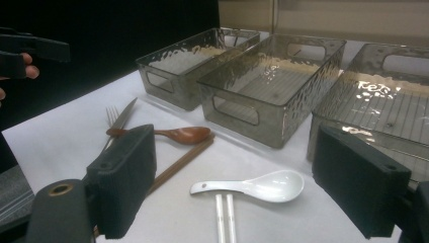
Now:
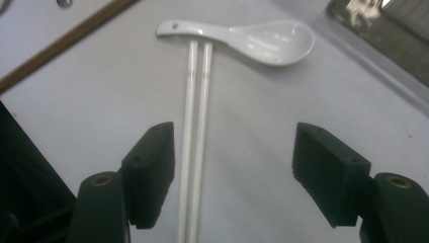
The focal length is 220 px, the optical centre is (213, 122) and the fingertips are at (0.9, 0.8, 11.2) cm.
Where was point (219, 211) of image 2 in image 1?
out of view
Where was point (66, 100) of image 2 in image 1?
out of view
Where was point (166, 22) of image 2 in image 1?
[197, 184]
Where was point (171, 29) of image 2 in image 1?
[201, 188]
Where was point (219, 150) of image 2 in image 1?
out of view
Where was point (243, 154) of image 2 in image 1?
out of view
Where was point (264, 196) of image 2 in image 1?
out of view
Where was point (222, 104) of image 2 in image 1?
[248, 240]
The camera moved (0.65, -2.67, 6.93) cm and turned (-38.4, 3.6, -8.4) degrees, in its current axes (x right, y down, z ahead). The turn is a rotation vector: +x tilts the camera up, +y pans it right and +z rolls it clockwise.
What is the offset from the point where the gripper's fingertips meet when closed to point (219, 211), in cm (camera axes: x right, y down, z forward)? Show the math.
In image 1: out of view, so can't triangulate
Depth by eye: about 16.3 cm
Right of the camera = (x - centre x) * depth / focal length = (219 - 213) * 16.3 / 220 = 0.4 cm
Down from the camera = (y - centre y) * depth / focal length = (211 - 122) * 16.3 / 220 = 6.6 cm
From the fingertips = (right, down, depth) - fingertips = (0.4, 6.6, 16.3) - (0.9, 0.8, 11.2) = (-0.5, 5.8, 5.1) cm
Between the fingers? no
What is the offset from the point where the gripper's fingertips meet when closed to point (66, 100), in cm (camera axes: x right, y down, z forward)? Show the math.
In image 1: out of view, so can't triangulate
Depth by eye: about 18.5 cm
Right of the camera = (x - centre x) * depth / focal length = (66 - 213) * 18.5 / 220 = -12.4 cm
Down from the camera = (y - centre y) * depth / focal length = (100 - 122) * 18.5 / 220 = -1.9 cm
From the fingertips = (right, down, depth) - fingertips = (-12.4, -1.9, 18.5) - (0.9, 0.8, 11.2) = (-13.3, -2.7, 7.3) cm
Between the fingers? no
